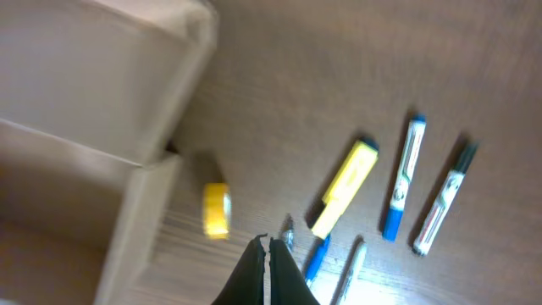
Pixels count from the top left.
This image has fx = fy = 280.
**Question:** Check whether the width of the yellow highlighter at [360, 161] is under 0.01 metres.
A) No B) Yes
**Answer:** A

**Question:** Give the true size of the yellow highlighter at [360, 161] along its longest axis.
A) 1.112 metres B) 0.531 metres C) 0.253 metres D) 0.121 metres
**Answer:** D

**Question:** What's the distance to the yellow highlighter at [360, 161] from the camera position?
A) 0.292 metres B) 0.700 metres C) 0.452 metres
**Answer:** A

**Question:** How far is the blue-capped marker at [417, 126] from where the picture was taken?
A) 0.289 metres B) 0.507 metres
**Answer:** A

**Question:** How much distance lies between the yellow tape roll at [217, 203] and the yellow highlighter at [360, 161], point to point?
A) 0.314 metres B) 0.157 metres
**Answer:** B

